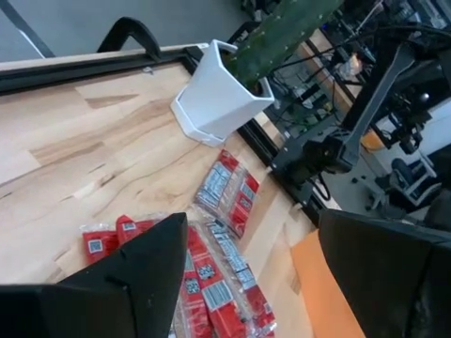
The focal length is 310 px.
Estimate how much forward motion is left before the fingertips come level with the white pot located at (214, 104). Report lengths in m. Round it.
Around 0.43 meters to go.
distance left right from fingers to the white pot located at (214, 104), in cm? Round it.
Roughly 3 centimeters to the left for the white pot located at (214, 104).
